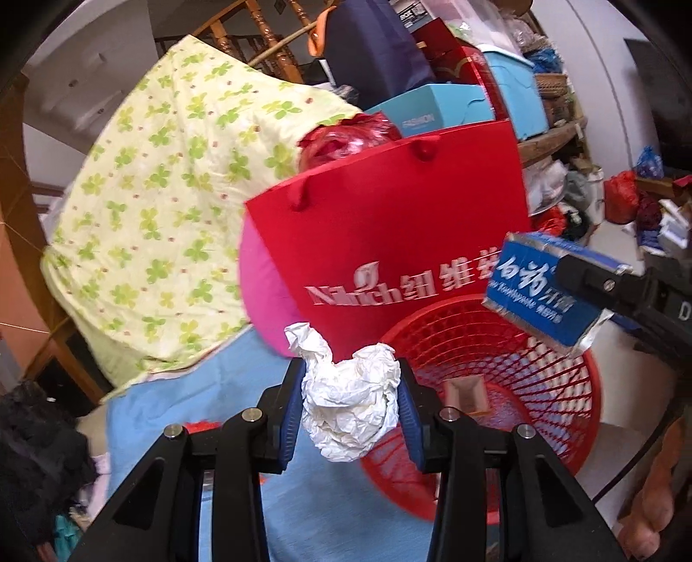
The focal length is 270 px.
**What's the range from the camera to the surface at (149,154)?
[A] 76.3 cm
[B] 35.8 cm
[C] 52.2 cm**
[A]

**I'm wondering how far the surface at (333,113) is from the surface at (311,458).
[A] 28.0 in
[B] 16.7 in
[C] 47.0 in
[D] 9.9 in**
[A]

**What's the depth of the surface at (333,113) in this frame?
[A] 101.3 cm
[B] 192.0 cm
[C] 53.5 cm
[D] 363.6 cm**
[C]

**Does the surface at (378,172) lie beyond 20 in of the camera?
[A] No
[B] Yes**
[A]

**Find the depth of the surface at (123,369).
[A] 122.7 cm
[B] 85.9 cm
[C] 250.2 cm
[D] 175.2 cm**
[B]

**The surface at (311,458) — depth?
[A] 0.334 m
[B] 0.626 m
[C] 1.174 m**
[A]

